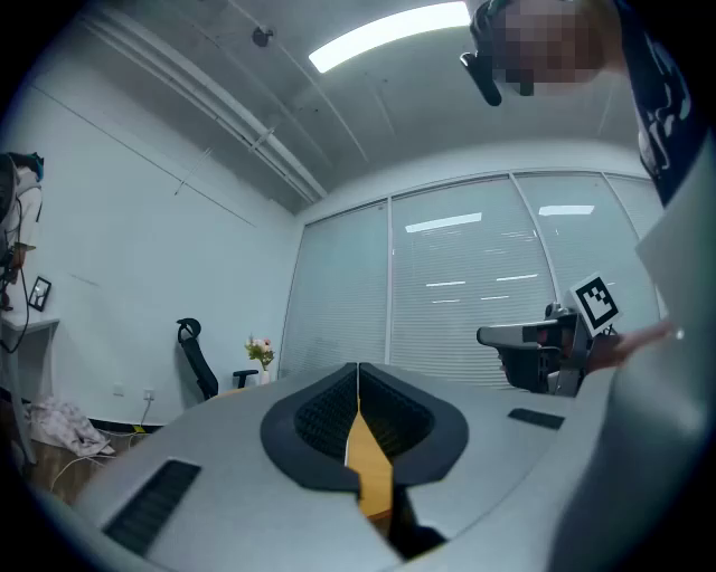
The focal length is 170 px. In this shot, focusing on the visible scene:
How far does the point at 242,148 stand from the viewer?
5.080ft

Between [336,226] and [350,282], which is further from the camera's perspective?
[336,226]

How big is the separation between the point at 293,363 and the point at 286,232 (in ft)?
5.371

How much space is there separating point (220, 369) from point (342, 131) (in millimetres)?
3298

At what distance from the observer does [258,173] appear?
1.795 m

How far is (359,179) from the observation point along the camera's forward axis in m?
1.870

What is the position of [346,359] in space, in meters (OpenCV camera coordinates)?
(-0.084, 0.585, 1.238)

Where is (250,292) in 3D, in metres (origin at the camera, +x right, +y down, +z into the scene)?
(-1.126, 0.089, 1.606)

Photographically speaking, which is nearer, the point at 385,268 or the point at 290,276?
the point at 385,268

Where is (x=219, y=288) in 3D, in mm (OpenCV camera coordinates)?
(-1294, 48, 1341)

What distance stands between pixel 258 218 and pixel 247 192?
34.7cm

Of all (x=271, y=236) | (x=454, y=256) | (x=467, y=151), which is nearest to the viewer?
(x=454, y=256)

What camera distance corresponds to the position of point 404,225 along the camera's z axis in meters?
1.373

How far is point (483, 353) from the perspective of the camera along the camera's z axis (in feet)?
2.673

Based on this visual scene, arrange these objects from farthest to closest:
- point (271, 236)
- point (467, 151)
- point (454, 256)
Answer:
point (271, 236), point (467, 151), point (454, 256)

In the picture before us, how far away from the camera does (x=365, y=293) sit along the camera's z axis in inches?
53.06

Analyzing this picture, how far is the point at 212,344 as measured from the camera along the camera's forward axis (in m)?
1.198

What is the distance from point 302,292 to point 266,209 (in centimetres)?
119.7

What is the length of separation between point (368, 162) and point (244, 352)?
8.671 ft

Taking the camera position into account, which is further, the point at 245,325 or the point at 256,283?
the point at 256,283

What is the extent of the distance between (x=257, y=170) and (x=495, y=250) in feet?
8.832

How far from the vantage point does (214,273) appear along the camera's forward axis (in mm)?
1306

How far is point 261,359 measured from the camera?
2.733 ft
